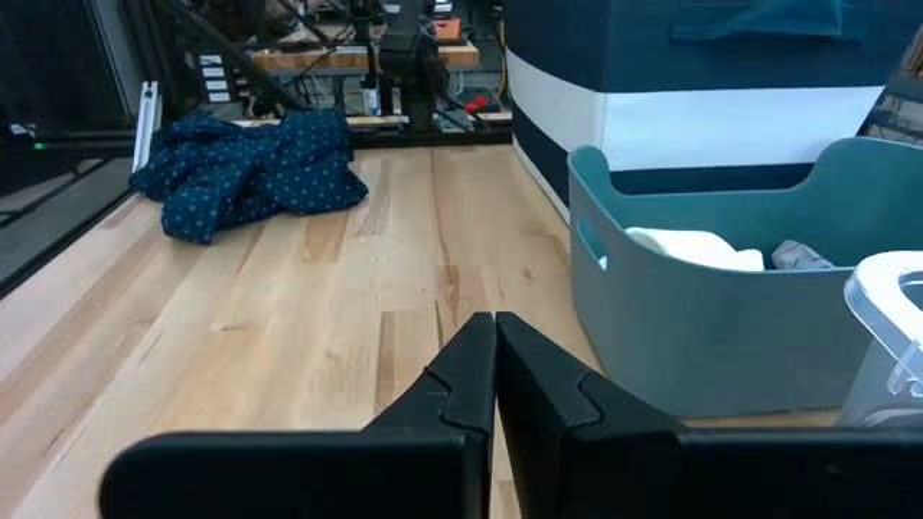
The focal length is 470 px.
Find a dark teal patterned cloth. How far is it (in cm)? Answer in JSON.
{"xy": [228, 173], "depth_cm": 47.3}
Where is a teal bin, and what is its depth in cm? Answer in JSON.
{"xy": [726, 343], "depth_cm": 23.7}
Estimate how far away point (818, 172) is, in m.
0.388
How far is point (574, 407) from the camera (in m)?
0.065
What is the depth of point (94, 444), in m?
0.270
